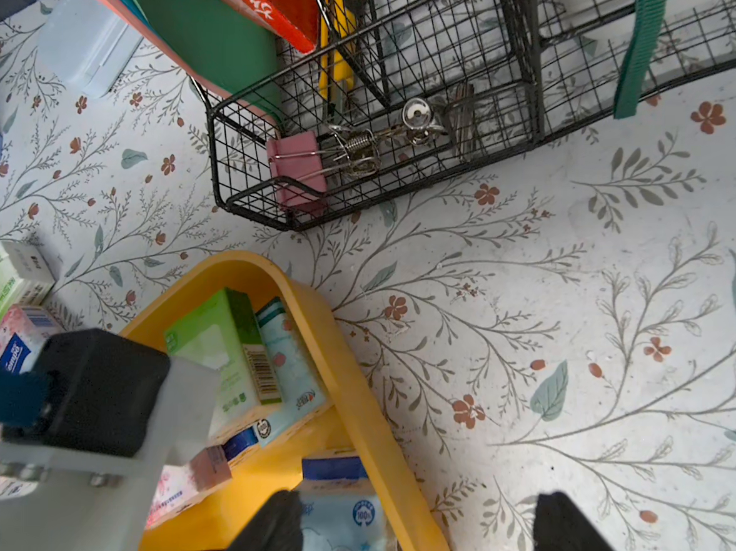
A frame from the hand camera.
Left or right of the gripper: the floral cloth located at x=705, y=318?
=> Looks like right.
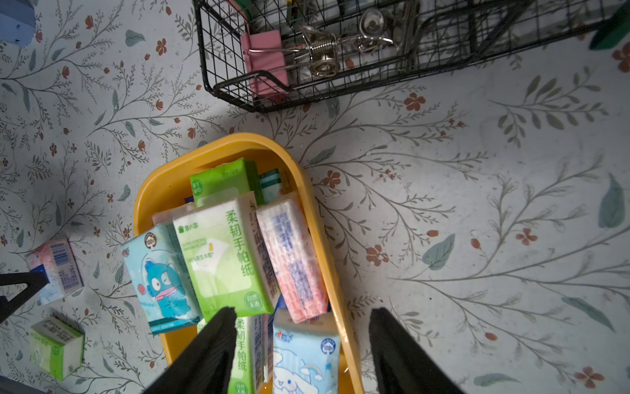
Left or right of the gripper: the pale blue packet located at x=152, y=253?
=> Looks like left.
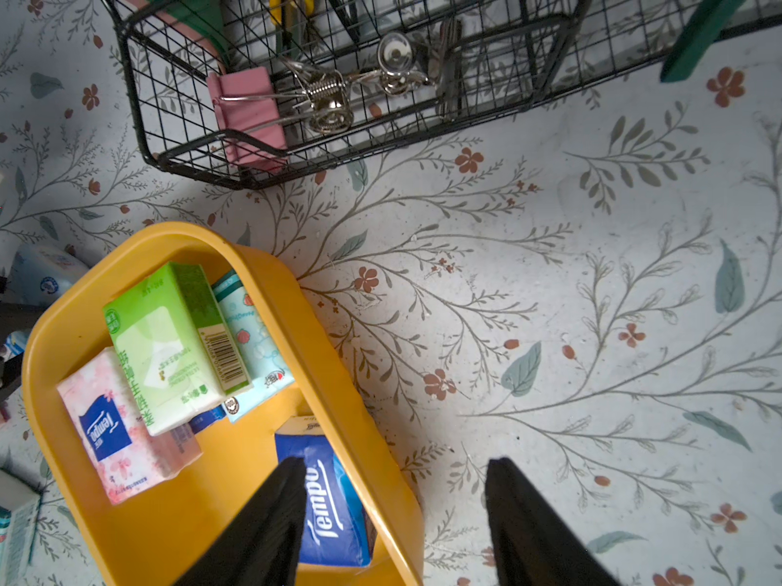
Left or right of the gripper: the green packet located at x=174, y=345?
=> Looks like left.
